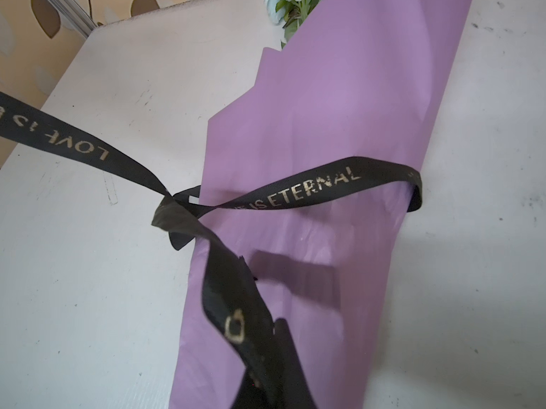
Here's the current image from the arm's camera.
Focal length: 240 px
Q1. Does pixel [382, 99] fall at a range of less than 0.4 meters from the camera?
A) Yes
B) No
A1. A)

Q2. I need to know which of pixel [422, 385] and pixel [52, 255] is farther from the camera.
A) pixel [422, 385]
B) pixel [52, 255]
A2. B)

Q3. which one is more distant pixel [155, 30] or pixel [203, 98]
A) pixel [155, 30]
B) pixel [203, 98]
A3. A)

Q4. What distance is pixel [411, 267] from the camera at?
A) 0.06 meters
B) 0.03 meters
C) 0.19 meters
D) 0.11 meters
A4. C)

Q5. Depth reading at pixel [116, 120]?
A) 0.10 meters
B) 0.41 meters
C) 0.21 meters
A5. B)

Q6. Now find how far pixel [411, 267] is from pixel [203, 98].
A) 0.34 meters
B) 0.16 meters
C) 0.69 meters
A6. A)

